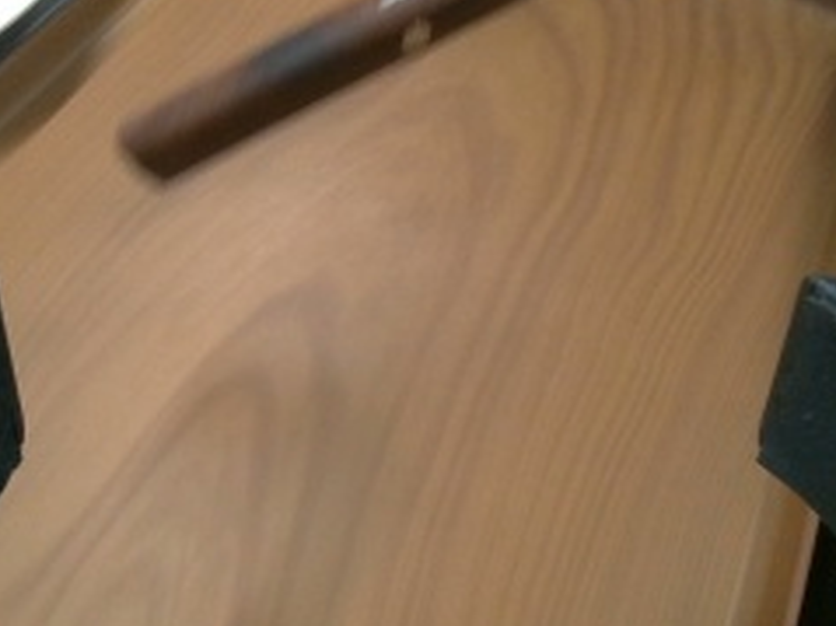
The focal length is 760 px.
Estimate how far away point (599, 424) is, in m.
0.204
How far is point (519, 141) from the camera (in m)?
0.250
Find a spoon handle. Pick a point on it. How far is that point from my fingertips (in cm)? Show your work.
Where the fingertips would meet: pixel (373, 334), depth ~ 10.8 cm
Spoon handle: pixel (351, 54), depth ~ 13.7 cm
Forward = object depth - fingertip depth = 13.7 - 10.8 = 2.9 cm
Right of the fingertips ~ -0.3 cm
Down from the fingertips ~ -5.2 cm
Straight-line distance = sqrt(forward**2 + right**2 + down**2) = sqrt(2.9**2 + (-0.3)**2 + (-5.2)**2) = 6.0 cm
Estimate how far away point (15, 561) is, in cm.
17.7
